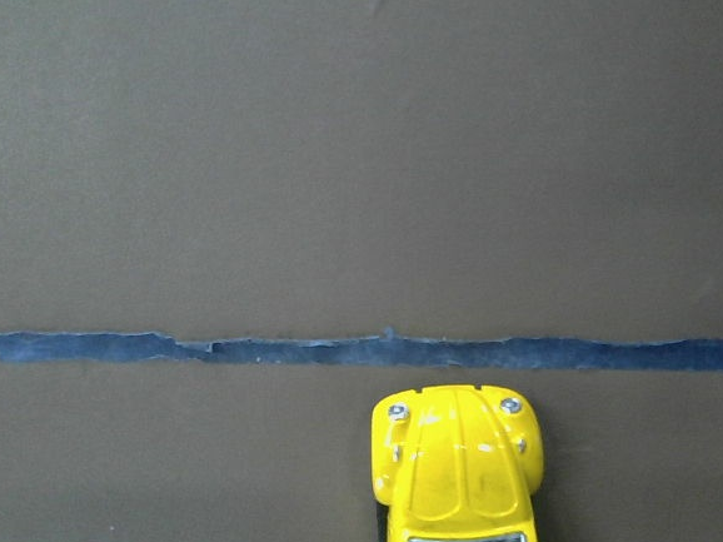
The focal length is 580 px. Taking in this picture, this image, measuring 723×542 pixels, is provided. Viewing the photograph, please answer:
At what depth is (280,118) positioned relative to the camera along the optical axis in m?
0.183

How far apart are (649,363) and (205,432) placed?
139 millimetres

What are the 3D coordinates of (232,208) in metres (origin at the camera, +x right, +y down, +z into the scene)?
(-0.040, -0.020, 0.183)

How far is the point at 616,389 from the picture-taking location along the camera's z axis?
0.178 meters

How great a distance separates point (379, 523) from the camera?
0.178 meters

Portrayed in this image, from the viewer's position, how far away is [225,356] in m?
0.182

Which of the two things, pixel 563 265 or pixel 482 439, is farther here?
pixel 563 265

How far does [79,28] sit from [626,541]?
23.4 cm

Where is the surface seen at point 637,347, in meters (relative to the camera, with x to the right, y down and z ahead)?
(0.085, 0.024, 0.178)

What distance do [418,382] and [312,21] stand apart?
4.61 inches

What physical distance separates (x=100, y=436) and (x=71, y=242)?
0.061m

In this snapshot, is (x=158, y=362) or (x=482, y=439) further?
(x=158, y=362)

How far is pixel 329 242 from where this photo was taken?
182 millimetres

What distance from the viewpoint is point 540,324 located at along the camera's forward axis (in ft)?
0.587

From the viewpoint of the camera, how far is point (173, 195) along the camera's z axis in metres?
0.183

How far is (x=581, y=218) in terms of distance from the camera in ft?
0.589

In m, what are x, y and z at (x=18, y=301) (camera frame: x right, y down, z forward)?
(-0.108, 0.009, 0.184)

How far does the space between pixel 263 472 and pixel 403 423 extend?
51 mm

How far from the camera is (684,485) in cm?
17.7

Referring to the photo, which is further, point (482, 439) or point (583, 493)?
point (583, 493)

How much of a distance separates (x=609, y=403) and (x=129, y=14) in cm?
19.3
